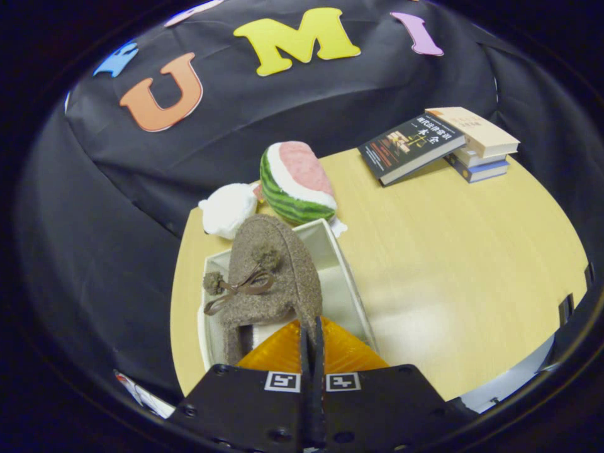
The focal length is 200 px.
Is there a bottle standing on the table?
No, there is no bottle on the table.
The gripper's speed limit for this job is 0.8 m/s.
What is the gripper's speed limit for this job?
0.8 m/s
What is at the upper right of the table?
It is a small pile of books.
Find the depth of the light wooden table near 465,251.
Approx. 0.288 m.
which one closer to camera, the watermelon-slice plush near 295,182 or the white plush near 226,211?
The watermelon-slice plush.
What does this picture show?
A wide-angle wrist-camera view shows a gripper at a light wooden table with a brown knitted item over a pale bin, a watermelon-slice plush, a white object and some books, in front of a black cloth with colorful letters.
Need depth of pixel 302,214 from the camera.
Approx. 0.394 m.
